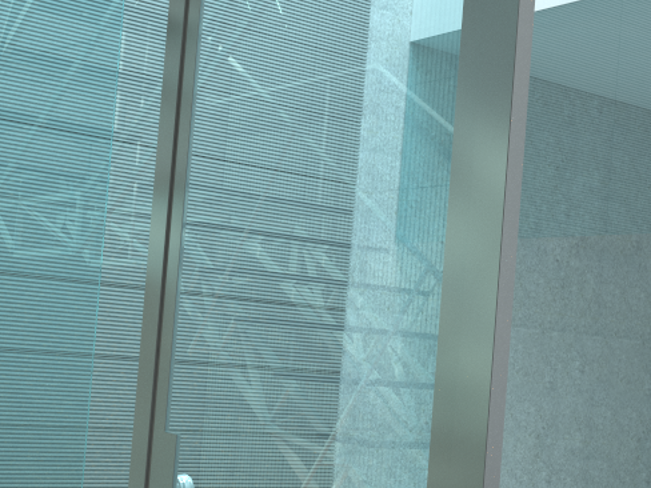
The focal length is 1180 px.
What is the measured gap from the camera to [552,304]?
704cm

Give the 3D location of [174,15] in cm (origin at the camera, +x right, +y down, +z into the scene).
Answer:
(-28, -41, 215)

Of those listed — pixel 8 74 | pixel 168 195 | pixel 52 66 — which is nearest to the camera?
pixel 168 195

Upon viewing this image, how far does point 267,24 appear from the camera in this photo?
1.92 meters

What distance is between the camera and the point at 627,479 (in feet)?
24.4

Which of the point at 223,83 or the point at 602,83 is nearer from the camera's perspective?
the point at 223,83

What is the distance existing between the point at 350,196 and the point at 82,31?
1.02 m

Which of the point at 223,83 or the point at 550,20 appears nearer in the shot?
the point at 223,83

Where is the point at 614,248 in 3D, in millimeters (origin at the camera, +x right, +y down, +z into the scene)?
(1758, 34, 7392)

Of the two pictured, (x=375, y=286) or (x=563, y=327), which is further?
(x=563, y=327)

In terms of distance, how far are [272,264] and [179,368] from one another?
1.01 ft

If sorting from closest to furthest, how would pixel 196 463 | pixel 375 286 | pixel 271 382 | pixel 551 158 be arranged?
pixel 375 286
pixel 271 382
pixel 196 463
pixel 551 158

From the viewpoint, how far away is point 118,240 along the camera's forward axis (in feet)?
7.39

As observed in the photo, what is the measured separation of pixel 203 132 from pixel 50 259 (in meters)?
0.62

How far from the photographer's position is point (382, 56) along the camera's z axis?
1.69 meters

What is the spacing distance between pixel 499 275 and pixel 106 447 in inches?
40.7

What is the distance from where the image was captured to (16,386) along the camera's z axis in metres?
2.55

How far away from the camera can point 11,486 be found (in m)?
2.52

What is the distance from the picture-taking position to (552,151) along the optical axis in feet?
18.1

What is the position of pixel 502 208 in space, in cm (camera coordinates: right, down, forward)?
(21, -4, 146)

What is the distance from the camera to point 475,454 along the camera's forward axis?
1.44m

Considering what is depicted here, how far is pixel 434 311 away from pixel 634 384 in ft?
20.5

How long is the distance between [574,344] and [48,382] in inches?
203
